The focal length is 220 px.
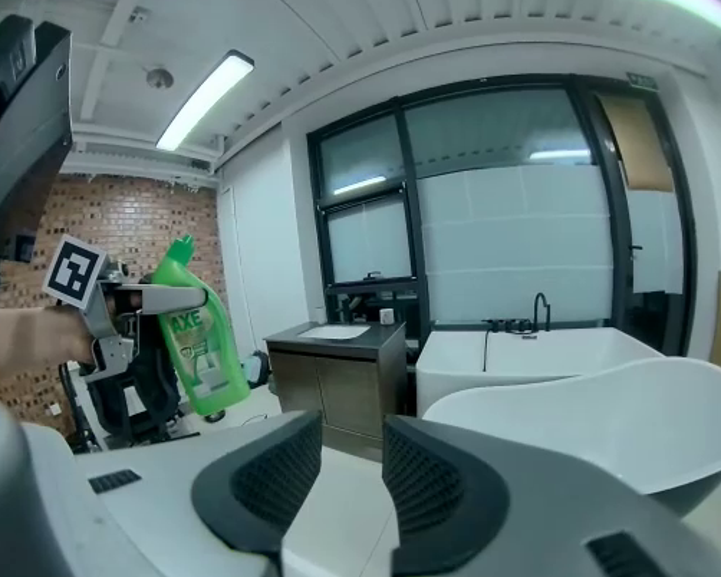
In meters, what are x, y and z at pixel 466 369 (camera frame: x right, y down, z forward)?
(0.695, 0.520, 1.275)

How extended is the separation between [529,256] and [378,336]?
1300 mm

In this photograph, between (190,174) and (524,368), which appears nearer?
(524,368)

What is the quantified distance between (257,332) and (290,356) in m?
1.324

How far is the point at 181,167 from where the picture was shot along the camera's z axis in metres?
1.903

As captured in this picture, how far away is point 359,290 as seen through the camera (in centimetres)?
193.2

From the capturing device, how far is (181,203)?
199.7 cm

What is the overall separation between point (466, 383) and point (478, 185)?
143.3 cm

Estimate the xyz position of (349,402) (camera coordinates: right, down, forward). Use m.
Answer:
(-0.055, 0.594, 1.034)

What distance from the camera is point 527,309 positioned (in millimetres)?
1421

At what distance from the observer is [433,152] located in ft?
5.282

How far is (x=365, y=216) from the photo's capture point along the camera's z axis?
1.897 meters

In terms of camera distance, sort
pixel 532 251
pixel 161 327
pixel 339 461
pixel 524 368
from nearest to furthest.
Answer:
pixel 161 327 < pixel 339 461 < pixel 524 368 < pixel 532 251

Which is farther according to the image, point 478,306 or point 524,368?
point 478,306

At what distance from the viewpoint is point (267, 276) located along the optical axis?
2.074 metres

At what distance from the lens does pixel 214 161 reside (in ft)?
6.795

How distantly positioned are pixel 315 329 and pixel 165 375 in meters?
0.987

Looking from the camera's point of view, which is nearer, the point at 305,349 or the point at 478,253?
the point at 305,349

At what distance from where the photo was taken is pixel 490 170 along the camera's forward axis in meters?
1.441

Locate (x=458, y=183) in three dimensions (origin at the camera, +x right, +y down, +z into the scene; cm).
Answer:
(76.4, -83.6, 155.4)

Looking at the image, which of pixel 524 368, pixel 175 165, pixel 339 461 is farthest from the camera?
pixel 175 165

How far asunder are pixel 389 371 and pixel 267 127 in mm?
2412

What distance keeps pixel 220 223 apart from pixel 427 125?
8.230 feet
